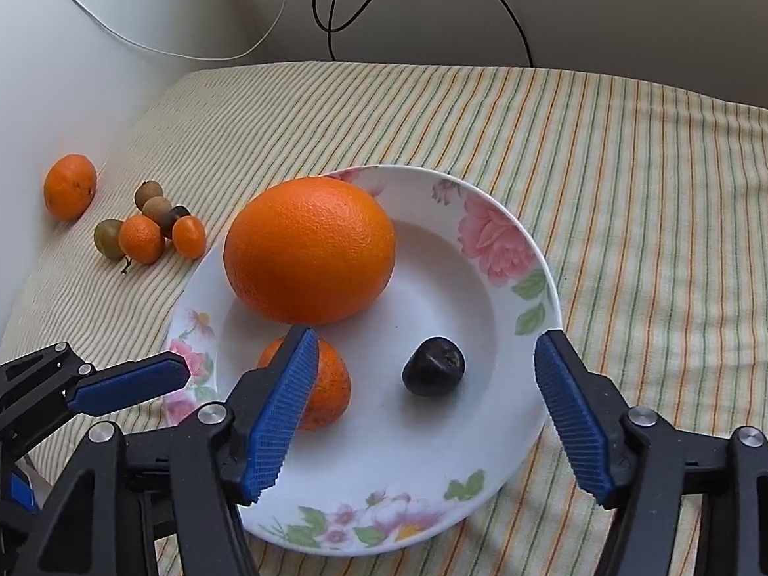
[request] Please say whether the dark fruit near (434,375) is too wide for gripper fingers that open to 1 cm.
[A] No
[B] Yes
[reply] B
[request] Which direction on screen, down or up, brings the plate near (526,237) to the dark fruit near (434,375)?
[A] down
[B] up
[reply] A
